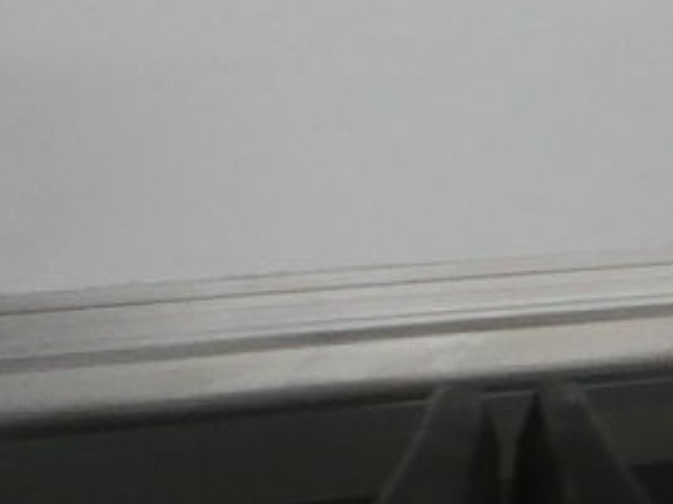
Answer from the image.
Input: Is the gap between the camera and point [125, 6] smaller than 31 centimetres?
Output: Yes
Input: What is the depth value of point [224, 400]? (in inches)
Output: 7.0 inches, roughly.
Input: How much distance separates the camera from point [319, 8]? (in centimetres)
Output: 18.1 centimetres from the camera.
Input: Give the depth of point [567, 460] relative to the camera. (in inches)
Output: The camera is 3.8 inches from point [567, 460].
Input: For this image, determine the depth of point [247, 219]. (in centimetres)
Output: 18.0 centimetres.
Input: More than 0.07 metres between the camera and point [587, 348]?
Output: Yes
